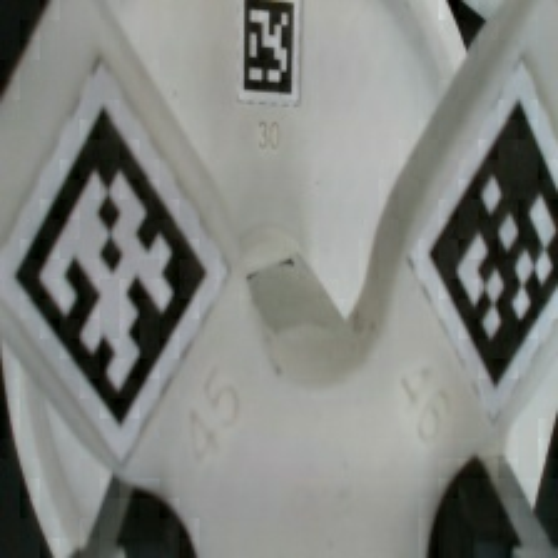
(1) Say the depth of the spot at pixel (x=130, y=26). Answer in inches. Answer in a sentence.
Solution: From the lens, the spot at pixel (x=130, y=26) is about 6.1 in away.
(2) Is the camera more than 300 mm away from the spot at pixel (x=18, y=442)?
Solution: no
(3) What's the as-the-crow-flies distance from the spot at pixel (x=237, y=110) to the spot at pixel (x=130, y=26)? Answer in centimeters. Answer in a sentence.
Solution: The direct distance between the spot at pixel (x=237, y=110) and the spot at pixel (x=130, y=26) works out to 4.5 cm.
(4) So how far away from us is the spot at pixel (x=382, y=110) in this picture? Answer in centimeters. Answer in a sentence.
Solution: Looking through the camera, the spot at pixel (x=382, y=110) is about 17.4 cm away.
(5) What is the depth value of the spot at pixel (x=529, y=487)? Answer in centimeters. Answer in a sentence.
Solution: The range from the camera to the spot at pixel (x=529, y=487) is 17.5 cm.
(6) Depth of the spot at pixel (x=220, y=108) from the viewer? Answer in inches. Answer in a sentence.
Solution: The spot at pixel (x=220, y=108) is at a depth of 6.5 in.
